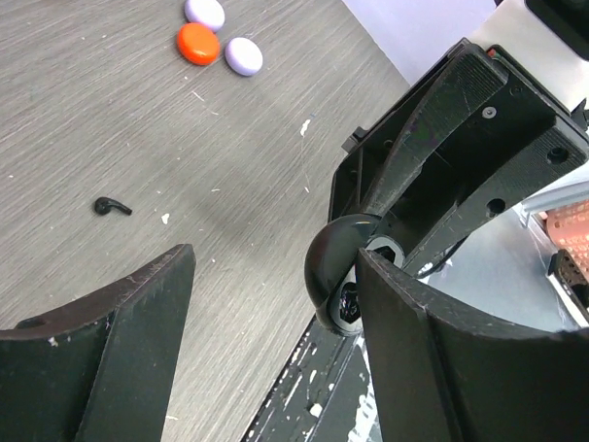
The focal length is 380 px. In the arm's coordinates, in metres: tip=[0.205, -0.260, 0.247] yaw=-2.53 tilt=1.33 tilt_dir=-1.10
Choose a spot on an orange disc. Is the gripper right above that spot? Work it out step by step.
Orange disc: at (196, 41)
Where the gripper would land: (140, 319)
Gap right in the image ≈ 0.009 m
Gap up in the image ≈ 0.303 m
Image right, in the arm's axes = (cos(yaw), sin(yaw)) = (cos(-2.53), sin(-2.53)) = (-0.819, -0.574)
Image up, in the arm's axes = (-sin(yaw), cos(yaw)) = (0.574, -0.819)
Move = gap right · image right + gap up · image up = 0.009 · (-0.819, -0.574) + 0.303 · (0.574, -0.819) = (0.167, -0.253) m
New position = tip + move = (0.205, -0.260) + (0.167, -0.253) = (0.372, -0.513) m
Distance to move = √(0.167² + (-0.253)²) = 0.303 m
Lined up (within 0.02 m)? 0.303 ≥ 0.02, so no
